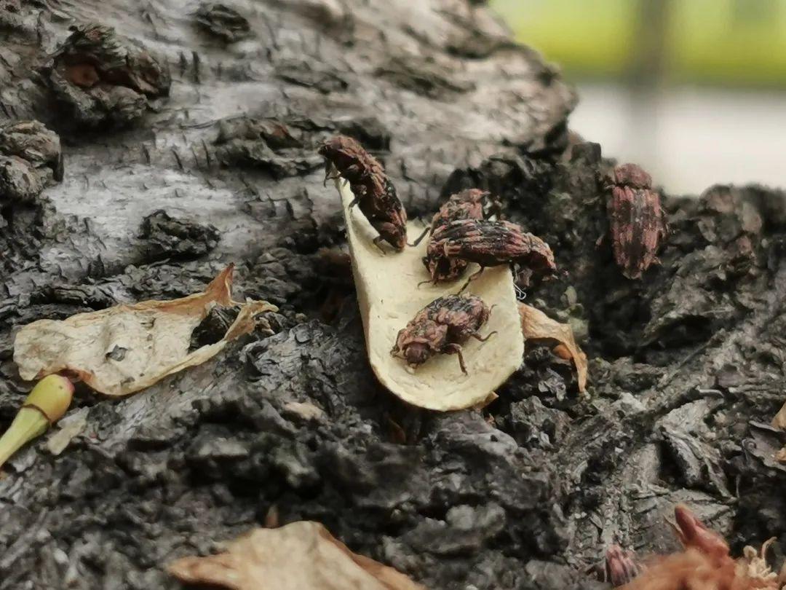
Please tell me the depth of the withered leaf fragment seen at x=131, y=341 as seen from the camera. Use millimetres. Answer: Approximately 73 millimetres.
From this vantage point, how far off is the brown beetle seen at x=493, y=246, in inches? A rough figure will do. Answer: It's about 3 inches away.
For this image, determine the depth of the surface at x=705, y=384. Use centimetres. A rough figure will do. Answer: 8 centimetres from the camera.
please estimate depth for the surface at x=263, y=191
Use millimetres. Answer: Depth: 89 millimetres.
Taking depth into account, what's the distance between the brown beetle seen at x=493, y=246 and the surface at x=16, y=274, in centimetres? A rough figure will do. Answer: Roughly 3 centimetres in a straight line.
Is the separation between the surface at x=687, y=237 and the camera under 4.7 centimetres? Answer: No
